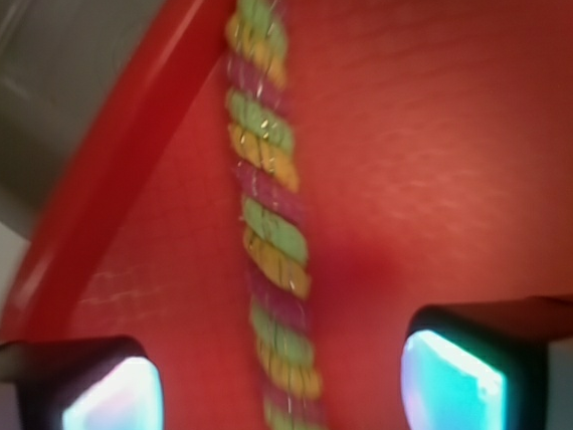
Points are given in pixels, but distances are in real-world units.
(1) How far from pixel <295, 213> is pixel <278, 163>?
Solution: 0.6 inches.
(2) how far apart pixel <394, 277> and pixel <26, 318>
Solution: 4.4 inches.
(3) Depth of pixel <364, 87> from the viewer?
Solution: 3.8 inches.
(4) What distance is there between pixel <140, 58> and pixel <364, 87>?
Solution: 2.5 inches.
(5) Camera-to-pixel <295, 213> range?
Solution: 3.8 inches.
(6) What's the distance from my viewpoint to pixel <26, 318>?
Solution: 3.7 inches.
